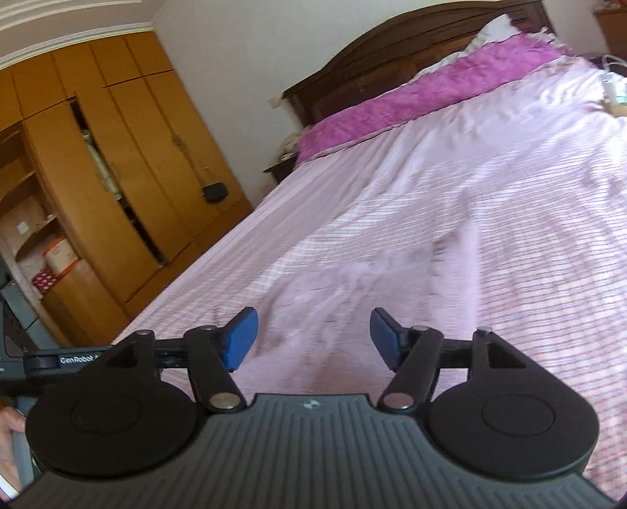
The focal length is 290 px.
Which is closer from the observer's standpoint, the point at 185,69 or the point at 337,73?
the point at 337,73

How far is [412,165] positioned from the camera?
67.6 centimetres

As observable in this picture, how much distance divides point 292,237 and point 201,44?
8.311 ft

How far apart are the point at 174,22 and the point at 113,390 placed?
10.624 feet

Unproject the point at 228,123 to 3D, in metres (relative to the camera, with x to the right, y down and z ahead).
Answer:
(-0.809, -1.153, 2.506)

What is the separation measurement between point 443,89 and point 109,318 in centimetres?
249.0

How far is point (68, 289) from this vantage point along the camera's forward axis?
1.496m

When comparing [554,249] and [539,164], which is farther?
[539,164]

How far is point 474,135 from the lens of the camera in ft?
2.207

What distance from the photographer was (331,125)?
1548 millimetres

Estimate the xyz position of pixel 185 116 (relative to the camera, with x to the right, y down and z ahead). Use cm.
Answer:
(-121.8, -122.2, 238.0)

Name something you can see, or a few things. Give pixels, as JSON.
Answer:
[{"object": "sweater", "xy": [353, 298]}]

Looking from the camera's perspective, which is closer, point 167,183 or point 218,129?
point 167,183

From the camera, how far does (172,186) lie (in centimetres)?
218.0

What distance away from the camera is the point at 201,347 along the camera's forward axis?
8.2cm

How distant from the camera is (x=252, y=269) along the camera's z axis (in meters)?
0.603

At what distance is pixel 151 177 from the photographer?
2.020 m

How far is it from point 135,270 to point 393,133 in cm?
187.5
